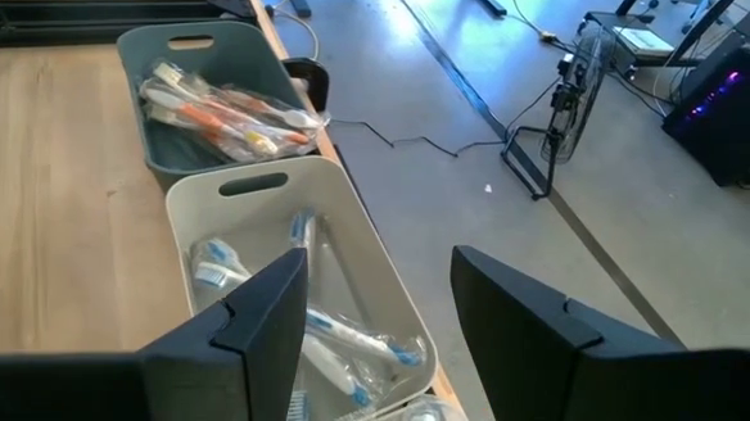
Right or left: which direction should I push the grey bin seen at <240, 62> to close its gap with the photo's centre line?
A. left
B. right
Answer:
B
To find the grey bin seen at <240, 62> in a copy of this photo rotated 180 degrees, should you look on the left or right?
A. left
B. right
Answer:
B
